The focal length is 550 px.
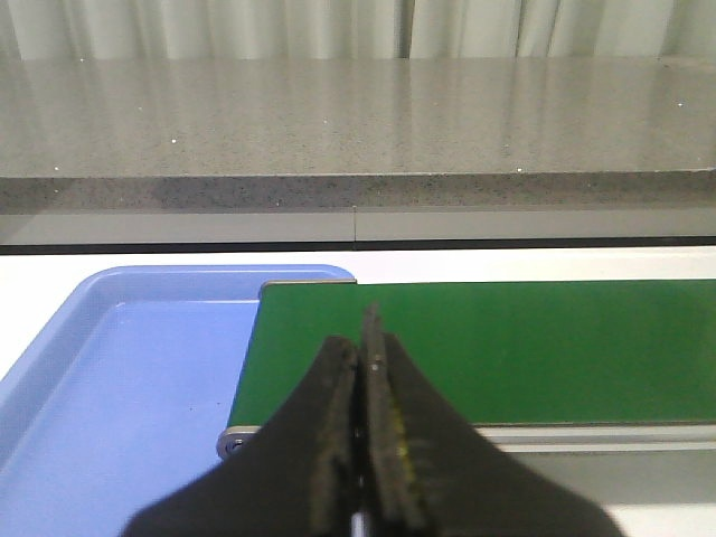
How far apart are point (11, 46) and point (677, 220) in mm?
1142

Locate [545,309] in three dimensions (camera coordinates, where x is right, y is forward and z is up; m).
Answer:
(0.140, 0.415, -0.049)

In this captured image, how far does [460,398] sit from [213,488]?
29.2 centimetres

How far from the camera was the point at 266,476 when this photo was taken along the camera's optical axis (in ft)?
0.222

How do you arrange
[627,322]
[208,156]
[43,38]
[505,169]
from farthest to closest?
1. [43,38]
2. [208,156]
3. [505,169]
4. [627,322]

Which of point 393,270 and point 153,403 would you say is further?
point 393,270

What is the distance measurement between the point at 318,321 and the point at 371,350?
0.305 metres

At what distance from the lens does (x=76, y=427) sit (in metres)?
0.402

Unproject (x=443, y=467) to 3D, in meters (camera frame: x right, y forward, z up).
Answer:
(0.010, 0.068, -0.028)

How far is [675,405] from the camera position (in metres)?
0.330

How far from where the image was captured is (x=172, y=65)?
1.024m

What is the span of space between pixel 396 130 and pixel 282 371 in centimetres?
42.2

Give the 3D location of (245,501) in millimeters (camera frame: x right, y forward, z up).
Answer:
(-13, 63, -29)

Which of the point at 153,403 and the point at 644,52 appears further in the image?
the point at 644,52

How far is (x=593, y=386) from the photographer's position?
0.345m

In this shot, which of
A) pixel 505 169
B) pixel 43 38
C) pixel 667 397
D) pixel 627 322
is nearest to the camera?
pixel 667 397

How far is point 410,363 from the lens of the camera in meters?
0.100

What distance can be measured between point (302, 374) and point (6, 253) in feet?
1.485

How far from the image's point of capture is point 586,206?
1.959 ft

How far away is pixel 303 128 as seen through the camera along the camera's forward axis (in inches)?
28.18

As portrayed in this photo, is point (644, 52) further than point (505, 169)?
Yes

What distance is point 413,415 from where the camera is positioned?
8.1 cm

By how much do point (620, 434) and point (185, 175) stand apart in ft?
1.515
